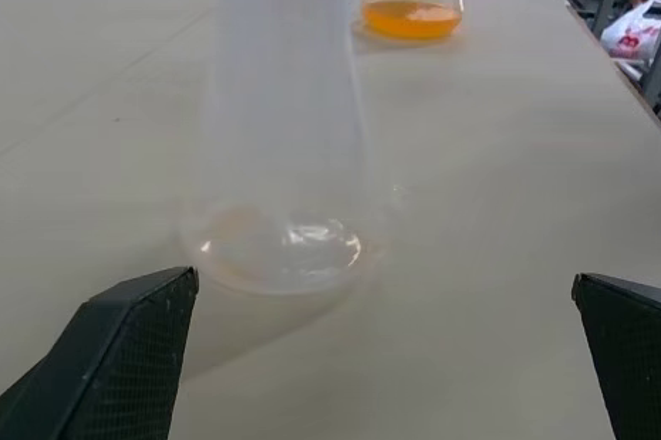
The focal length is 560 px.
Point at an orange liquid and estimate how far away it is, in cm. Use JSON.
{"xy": [407, 19], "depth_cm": 49.9}
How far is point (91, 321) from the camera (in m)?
0.07
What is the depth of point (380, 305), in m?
0.23
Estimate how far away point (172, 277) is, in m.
0.09
